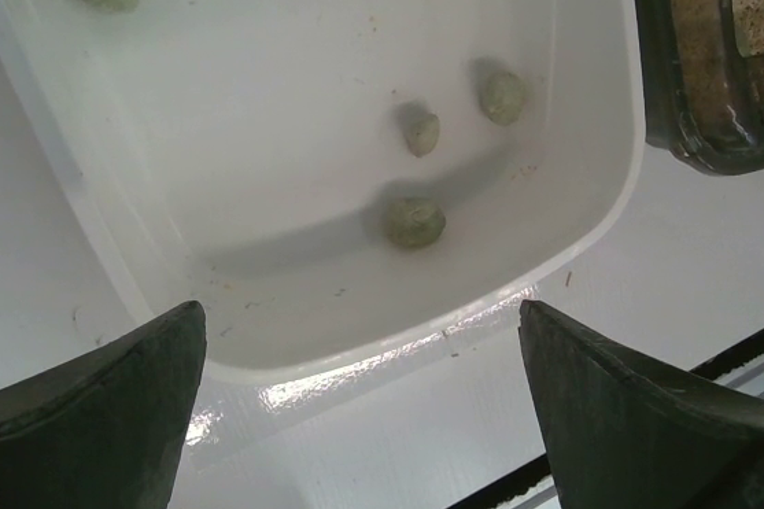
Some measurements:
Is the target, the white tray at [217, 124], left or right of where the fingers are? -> left
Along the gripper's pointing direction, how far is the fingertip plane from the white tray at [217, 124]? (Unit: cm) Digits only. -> 14.9
